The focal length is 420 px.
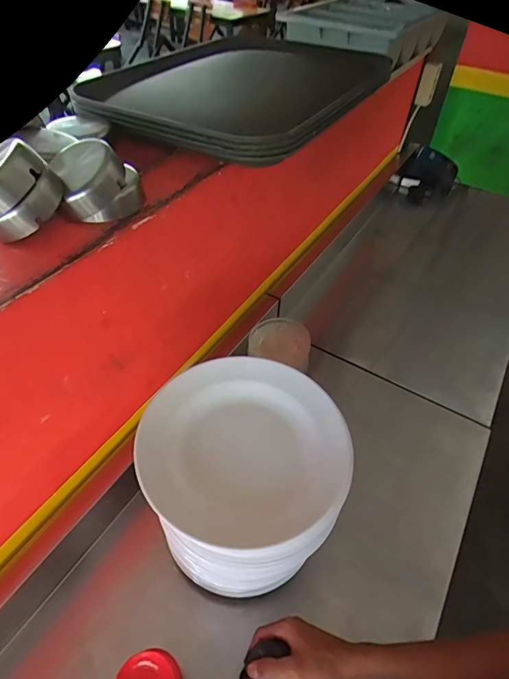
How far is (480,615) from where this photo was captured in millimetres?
1343

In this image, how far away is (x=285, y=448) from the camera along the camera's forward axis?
0.465 metres

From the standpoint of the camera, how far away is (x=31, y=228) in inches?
17.72

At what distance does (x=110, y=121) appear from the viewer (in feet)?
2.062

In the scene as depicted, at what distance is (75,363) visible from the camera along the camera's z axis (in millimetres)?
487

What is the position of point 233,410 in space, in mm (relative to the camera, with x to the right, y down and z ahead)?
(-25, 84, 493)

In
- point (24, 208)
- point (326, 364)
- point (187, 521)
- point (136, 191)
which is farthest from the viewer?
point (326, 364)

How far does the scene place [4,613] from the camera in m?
0.618

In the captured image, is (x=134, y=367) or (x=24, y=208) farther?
(x=134, y=367)

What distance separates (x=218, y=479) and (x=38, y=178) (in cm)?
36.4

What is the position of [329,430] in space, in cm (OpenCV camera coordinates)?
(8.5, 10.2, 46.9)

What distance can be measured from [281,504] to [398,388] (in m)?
0.511

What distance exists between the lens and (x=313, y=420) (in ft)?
1.566

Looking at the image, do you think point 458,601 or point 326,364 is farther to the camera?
point 458,601

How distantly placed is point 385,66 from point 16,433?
924mm

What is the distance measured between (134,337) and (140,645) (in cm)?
41.0

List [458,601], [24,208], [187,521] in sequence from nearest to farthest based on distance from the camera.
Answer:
[187,521]
[24,208]
[458,601]

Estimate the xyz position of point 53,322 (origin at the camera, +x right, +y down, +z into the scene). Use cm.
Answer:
(-20.8, -1.8, 43.2)

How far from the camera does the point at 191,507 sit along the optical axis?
1.326ft

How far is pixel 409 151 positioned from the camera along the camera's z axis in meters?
1.488

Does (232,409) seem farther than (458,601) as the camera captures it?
No

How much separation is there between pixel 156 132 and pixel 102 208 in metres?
0.188

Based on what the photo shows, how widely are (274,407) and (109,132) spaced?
18.75 inches
